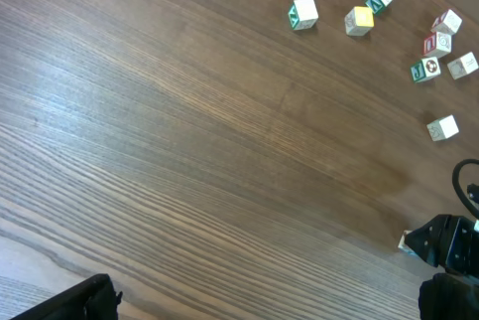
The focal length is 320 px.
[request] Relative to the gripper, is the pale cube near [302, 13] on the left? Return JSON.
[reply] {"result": false}
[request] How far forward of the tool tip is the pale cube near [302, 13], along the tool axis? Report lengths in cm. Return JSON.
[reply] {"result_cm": 43.8}
